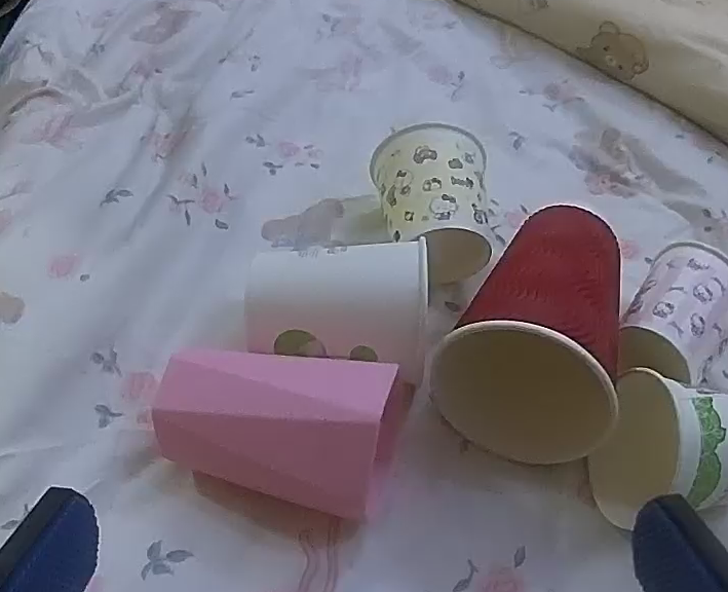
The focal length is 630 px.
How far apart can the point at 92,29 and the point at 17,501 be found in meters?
0.41

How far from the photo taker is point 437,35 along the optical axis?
0.55 m

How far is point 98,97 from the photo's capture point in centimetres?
42.9

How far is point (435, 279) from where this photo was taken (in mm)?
345

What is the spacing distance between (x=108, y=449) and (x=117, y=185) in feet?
0.58

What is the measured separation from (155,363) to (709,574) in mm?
273

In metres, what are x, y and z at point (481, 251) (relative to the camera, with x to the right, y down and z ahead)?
(0.063, -0.024, 0.334)

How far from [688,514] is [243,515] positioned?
0.671 feet

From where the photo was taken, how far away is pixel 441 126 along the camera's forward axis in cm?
35.0

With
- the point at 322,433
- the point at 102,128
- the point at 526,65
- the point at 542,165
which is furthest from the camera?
the point at 526,65

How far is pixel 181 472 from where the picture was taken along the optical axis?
10.58 inches

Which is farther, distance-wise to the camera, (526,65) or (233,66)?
(526,65)

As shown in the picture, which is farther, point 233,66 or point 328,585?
point 233,66

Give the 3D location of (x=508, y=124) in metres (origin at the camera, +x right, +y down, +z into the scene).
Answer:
(0.113, -0.135, 0.476)

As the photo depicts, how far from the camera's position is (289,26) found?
52.1 cm

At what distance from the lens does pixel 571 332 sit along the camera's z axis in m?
0.25

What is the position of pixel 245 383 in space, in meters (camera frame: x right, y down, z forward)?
(-0.047, 0.034, 0.245)

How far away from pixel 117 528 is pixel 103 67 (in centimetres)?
36.7

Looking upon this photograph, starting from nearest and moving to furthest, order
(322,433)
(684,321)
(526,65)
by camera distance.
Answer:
(322,433) → (684,321) → (526,65)

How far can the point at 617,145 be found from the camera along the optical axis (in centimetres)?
47.1

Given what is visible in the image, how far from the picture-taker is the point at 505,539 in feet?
0.88

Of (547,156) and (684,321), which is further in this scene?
(547,156)

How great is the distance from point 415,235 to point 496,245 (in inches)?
3.24
